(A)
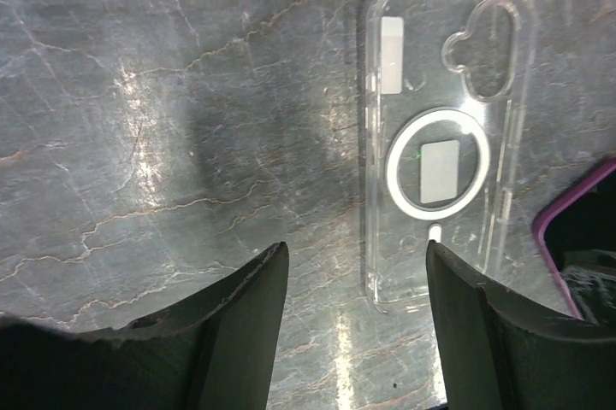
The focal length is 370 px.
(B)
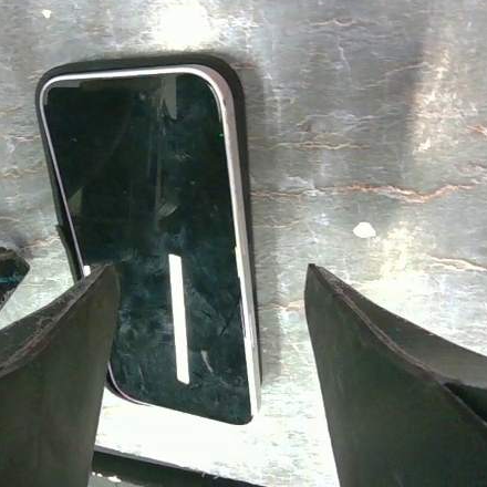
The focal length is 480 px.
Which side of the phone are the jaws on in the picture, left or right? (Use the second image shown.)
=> Right
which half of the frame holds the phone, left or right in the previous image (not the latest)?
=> Right
